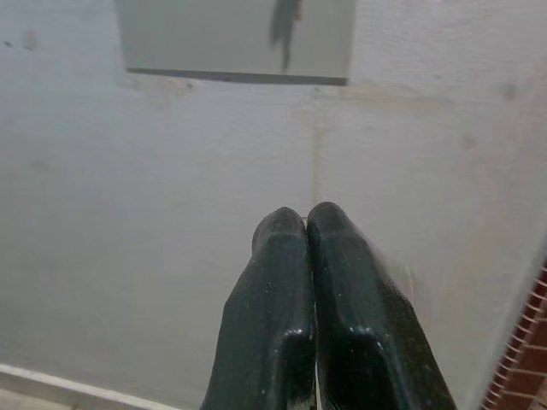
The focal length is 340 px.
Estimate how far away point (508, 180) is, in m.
0.403
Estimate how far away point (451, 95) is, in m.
0.379
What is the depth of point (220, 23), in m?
0.401
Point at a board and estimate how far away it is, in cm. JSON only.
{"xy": [236, 38], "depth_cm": 40.4}
